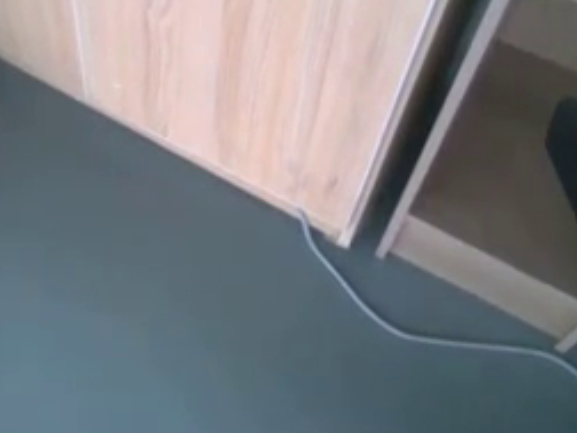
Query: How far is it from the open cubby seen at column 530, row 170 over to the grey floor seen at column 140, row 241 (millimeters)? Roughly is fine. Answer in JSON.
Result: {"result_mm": 542}
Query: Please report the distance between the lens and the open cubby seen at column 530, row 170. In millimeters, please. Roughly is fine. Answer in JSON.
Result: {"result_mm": 1085}
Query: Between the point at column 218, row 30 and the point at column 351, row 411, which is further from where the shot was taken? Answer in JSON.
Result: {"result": "point at column 351, row 411"}
